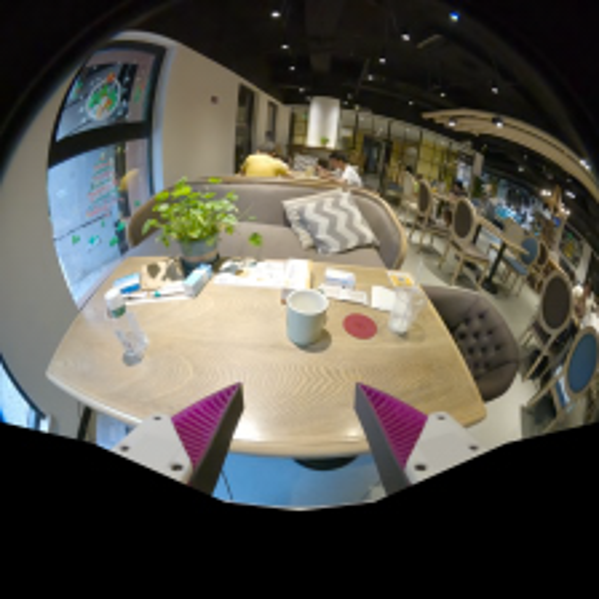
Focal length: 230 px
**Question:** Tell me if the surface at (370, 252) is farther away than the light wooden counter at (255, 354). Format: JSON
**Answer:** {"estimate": true}

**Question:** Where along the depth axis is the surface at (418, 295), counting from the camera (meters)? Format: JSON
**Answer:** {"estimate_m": 0.524}

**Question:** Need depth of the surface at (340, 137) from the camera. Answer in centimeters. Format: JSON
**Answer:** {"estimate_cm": 490.2}

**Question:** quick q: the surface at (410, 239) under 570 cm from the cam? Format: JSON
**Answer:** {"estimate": true}

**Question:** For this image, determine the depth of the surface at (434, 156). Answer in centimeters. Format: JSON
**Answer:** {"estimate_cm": 463.6}

